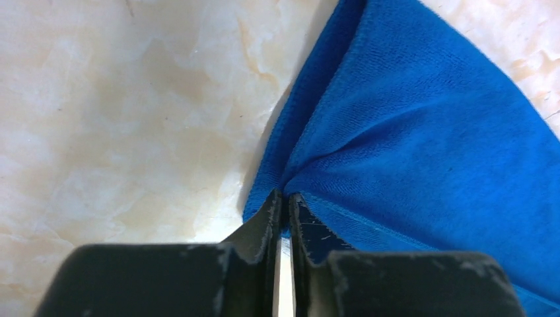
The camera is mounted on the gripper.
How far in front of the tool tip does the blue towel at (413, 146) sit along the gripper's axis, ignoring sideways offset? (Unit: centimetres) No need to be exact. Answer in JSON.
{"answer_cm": 4}
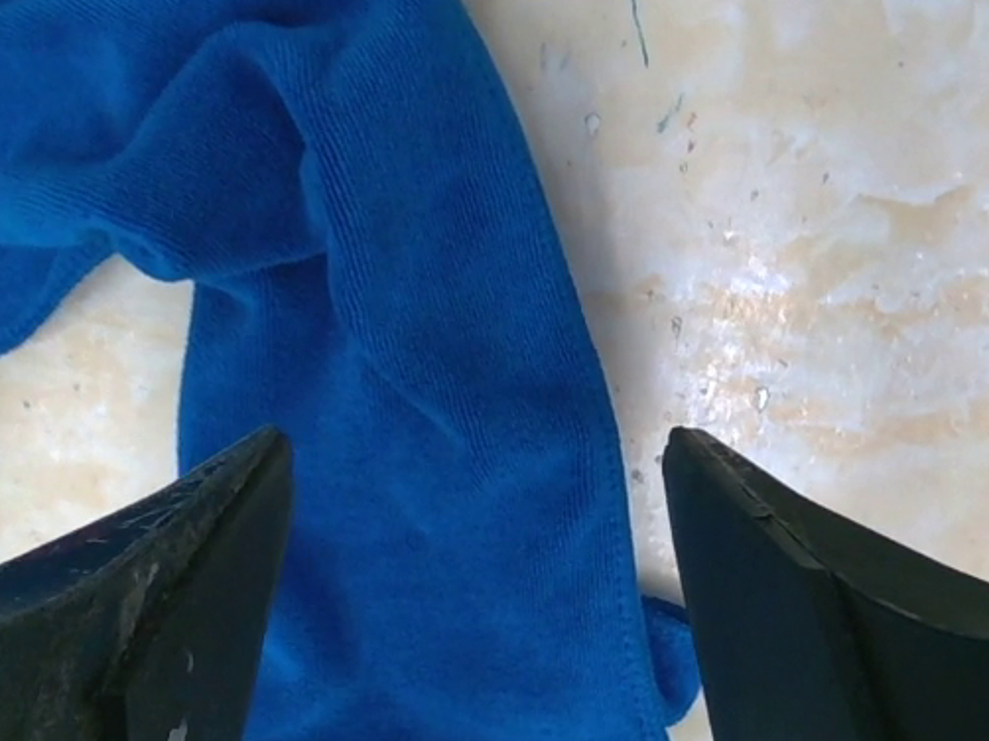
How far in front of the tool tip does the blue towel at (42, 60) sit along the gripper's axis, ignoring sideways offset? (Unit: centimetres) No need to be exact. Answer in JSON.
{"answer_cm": 11}
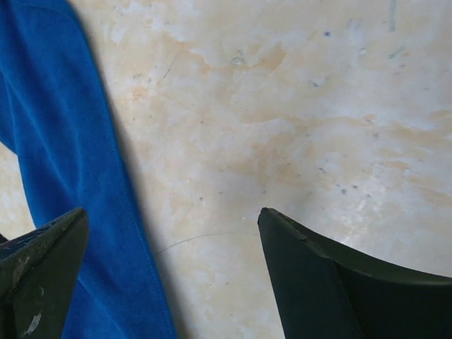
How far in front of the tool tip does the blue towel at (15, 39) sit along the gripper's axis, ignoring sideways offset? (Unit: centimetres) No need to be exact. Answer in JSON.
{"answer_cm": 20}
